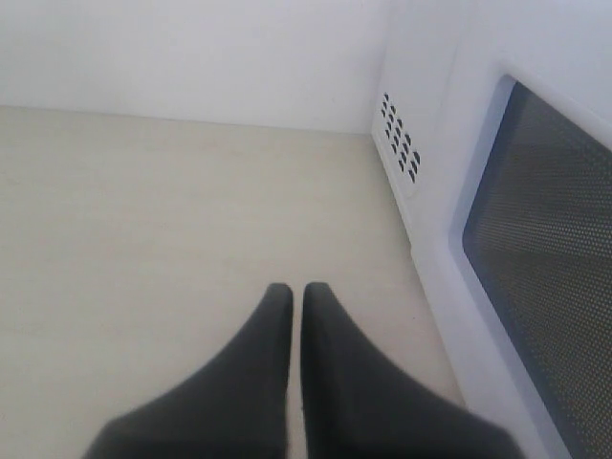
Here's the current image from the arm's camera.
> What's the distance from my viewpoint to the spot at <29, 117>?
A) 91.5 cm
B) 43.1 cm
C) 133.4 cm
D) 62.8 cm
D) 62.8 cm
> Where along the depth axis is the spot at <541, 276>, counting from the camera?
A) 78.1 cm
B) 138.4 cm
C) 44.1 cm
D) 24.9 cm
D) 24.9 cm
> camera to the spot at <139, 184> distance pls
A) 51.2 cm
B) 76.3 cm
A) 51.2 cm
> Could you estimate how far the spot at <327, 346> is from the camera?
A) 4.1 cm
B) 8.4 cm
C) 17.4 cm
B) 8.4 cm
